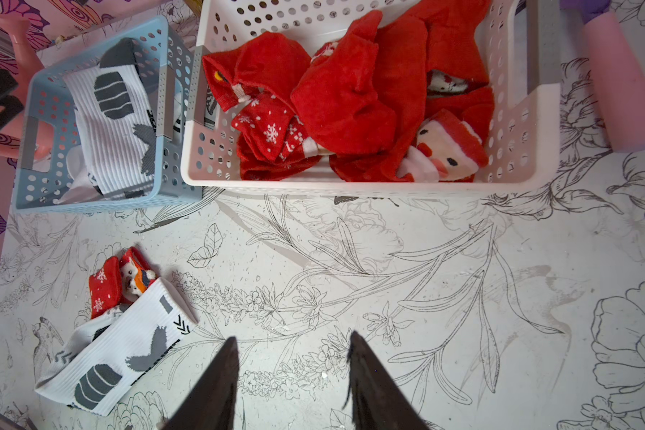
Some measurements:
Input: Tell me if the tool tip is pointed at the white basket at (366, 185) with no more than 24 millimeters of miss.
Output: no
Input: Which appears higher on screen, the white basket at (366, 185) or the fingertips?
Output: the white basket at (366, 185)
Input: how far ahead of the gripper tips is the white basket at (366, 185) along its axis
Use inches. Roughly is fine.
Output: 4 inches
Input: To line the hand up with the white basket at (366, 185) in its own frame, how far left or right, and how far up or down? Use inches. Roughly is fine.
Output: right: 2 inches, up: 1 inch
